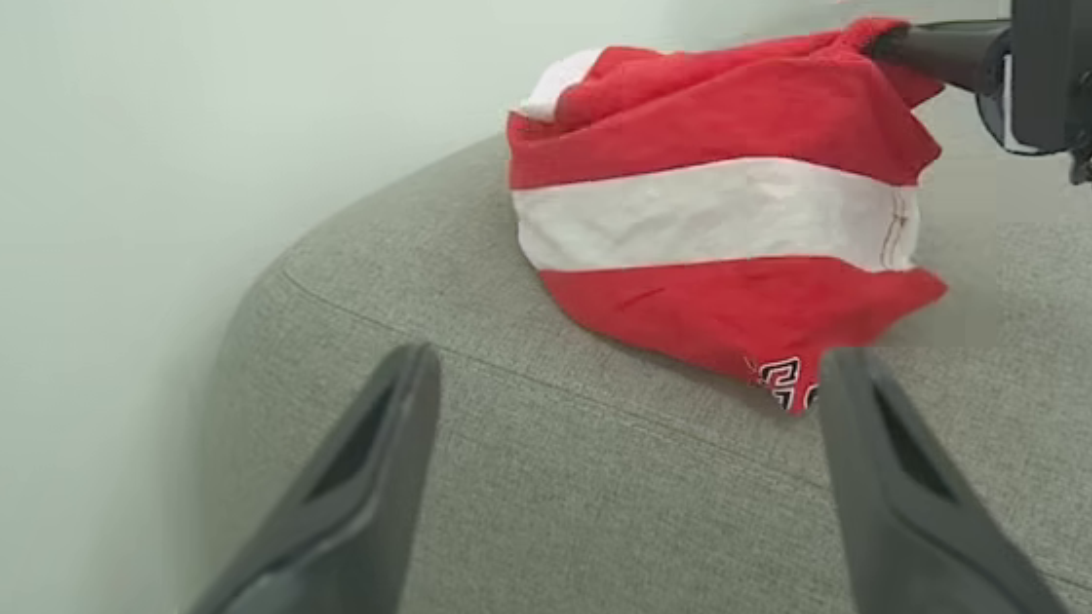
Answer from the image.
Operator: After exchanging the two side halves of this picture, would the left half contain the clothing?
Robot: yes
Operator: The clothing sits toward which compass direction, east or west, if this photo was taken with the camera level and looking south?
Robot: west
